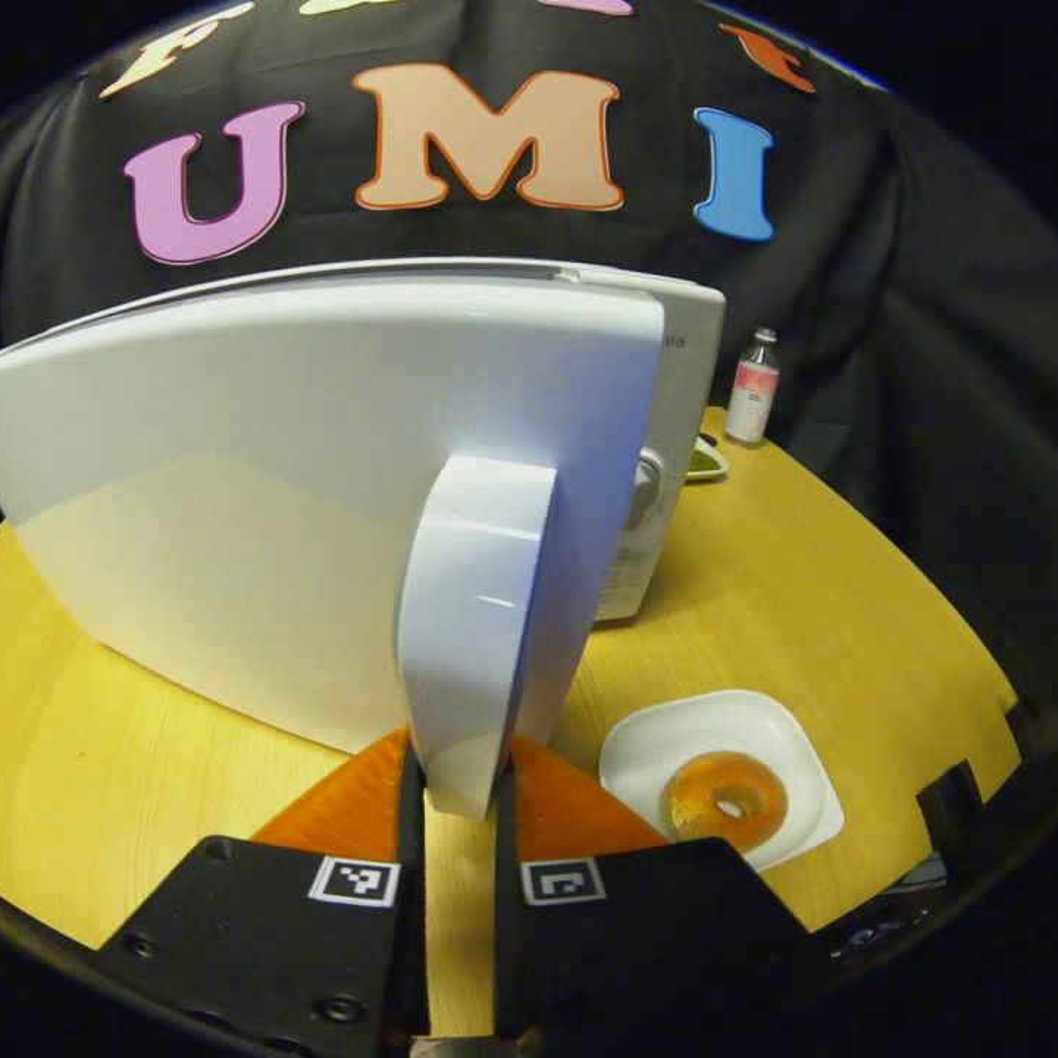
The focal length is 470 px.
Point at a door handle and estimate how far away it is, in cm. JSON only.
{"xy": [479, 617], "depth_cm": 6.6}
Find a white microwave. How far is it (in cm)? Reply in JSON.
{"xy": [685, 382], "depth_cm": 18.8}
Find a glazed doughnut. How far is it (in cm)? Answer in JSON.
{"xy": [726, 798], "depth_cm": 17.3}
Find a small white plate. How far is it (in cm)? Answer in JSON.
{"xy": [785, 735], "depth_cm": 20.9}
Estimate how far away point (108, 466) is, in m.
0.112
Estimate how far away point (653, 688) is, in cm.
26.5
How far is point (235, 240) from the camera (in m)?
0.477
